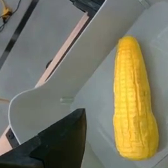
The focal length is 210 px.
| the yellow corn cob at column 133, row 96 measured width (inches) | 1.4 |
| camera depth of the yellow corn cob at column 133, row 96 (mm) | 196 |
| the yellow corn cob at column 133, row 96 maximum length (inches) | 4.8 |
